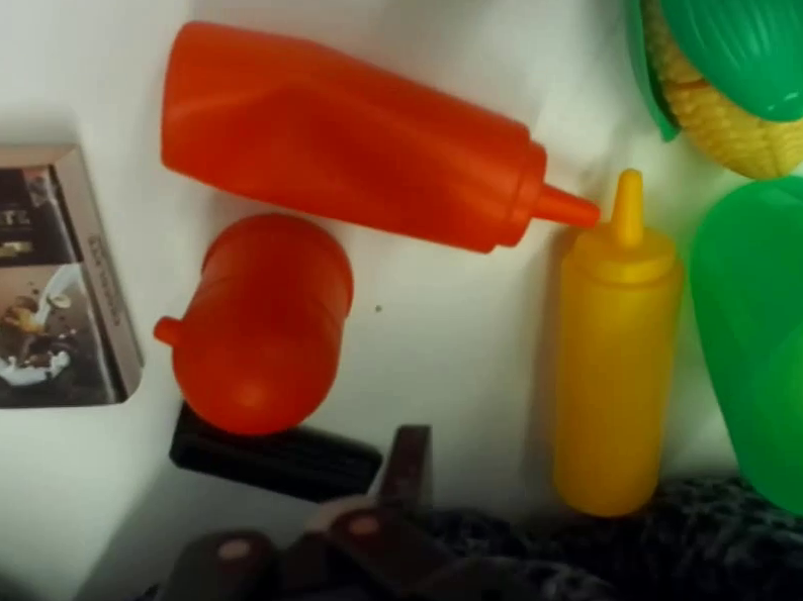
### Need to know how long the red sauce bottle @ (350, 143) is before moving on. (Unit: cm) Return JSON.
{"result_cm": 10.5}

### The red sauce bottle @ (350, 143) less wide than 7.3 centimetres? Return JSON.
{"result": true}

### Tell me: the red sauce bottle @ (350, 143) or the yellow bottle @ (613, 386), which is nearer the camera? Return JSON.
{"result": "red sauce bottle"}

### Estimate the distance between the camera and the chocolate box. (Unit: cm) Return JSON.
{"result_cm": 19.9}

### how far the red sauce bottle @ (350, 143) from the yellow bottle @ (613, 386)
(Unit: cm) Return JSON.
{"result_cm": 10.6}

